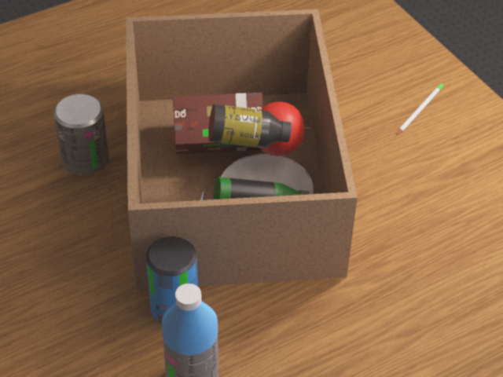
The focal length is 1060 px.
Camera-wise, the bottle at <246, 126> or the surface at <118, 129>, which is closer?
bottle at <246, 126>

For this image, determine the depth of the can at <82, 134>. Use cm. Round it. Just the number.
157

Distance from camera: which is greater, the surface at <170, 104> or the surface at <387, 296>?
surface at <170, 104>

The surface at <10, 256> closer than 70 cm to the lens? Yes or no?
No.

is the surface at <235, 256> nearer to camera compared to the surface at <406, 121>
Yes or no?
Yes.

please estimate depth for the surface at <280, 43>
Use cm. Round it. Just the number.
169

